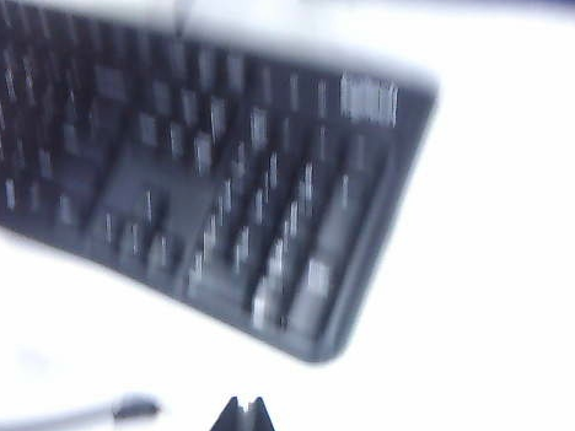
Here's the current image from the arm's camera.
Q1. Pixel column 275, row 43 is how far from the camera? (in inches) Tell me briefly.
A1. Pixel column 275, row 43 lies at roughly 12.0 inches from the camera.

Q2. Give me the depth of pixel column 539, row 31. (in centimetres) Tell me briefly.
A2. Pixel column 539, row 31 sits 25.0 centimetres from the camera.

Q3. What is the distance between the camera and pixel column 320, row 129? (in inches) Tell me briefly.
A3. Relative to the camera, pixel column 320, row 129 sits at a depth of 10.4 inches.

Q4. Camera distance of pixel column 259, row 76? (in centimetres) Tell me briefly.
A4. The distance from the camera to pixel column 259, row 76 is 28.5 centimetres.

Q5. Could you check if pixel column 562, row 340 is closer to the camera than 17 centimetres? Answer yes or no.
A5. no

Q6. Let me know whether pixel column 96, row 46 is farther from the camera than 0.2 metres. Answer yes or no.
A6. yes

